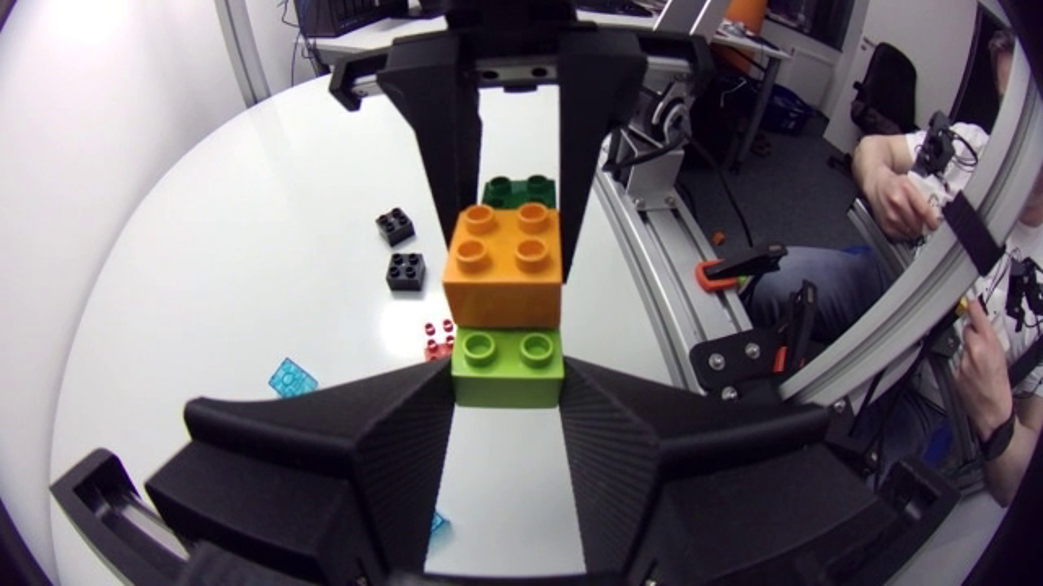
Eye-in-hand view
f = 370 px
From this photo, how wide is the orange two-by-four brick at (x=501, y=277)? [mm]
31mm
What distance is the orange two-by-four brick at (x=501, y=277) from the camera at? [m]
0.097m
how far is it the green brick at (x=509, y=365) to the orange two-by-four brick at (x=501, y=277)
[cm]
2.6cm
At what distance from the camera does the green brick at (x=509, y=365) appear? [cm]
10.3cm
